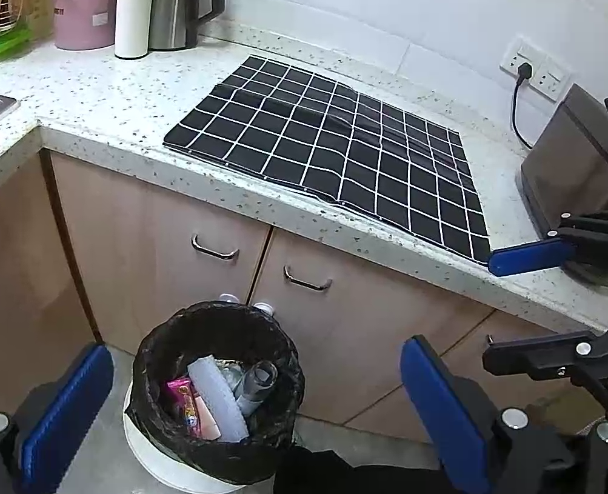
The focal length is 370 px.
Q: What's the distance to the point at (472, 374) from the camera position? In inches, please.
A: 25.0 inches
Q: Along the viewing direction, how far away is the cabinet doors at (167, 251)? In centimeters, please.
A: 55.6 centimeters
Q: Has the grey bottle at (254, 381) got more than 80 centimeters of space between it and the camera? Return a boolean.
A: false
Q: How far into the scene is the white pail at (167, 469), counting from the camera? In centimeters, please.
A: 52.3 centimeters
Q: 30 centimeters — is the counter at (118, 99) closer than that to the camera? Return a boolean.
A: false
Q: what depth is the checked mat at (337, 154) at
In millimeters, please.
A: 507 millimeters
